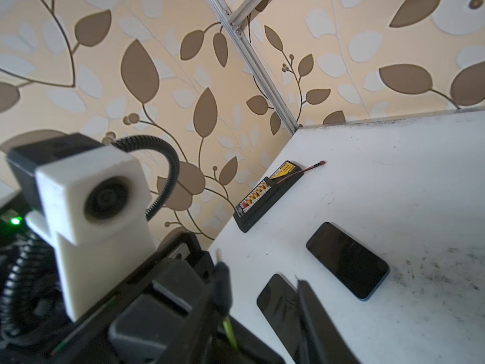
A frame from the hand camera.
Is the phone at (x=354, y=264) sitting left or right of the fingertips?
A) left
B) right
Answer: B
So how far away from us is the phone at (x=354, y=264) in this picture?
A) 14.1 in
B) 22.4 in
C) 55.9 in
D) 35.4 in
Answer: A
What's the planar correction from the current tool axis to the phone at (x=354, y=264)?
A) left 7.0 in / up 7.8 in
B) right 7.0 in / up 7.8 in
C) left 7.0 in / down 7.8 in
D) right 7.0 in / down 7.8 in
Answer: D
